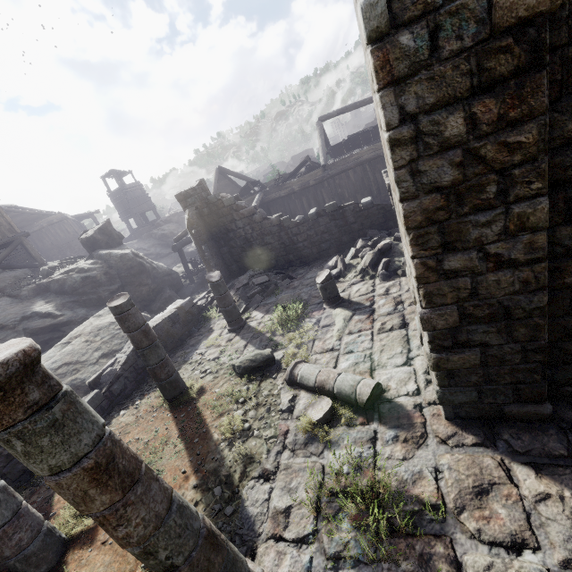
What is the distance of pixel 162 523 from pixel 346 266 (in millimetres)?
9693

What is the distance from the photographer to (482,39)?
2350 millimetres

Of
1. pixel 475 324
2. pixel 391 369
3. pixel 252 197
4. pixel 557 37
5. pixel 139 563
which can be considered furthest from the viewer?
pixel 252 197

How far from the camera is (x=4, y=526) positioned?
4102mm

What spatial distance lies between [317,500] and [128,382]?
24.8ft

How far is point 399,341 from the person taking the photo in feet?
21.2

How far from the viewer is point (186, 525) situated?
9.07 feet

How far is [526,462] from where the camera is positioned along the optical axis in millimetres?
3678

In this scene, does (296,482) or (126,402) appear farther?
(126,402)

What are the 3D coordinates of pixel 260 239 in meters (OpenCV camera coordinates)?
(-1.31, -2.37, 14.75)

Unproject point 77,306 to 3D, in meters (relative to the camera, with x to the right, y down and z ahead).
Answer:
(-11.54, 1.11, 15.82)

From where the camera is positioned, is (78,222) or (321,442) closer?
(321,442)

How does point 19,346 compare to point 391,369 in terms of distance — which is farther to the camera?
point 391,369

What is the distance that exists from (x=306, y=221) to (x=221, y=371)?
8.24m

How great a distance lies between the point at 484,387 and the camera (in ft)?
13.2

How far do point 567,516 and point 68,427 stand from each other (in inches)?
197

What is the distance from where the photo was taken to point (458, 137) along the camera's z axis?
8.86ft

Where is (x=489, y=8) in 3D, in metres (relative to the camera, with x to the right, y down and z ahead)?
(1.61, -2.19, 2.26)

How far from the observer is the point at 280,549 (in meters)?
3.84

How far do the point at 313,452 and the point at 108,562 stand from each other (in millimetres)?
3464

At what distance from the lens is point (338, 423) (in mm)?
5277

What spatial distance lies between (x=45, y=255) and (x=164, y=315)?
1236 inches

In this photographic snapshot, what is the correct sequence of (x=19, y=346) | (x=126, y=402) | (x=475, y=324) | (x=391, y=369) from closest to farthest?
(x=19, y=346)
(x=475, y=324)
(x=391, y=369)
(x=126, y=402)
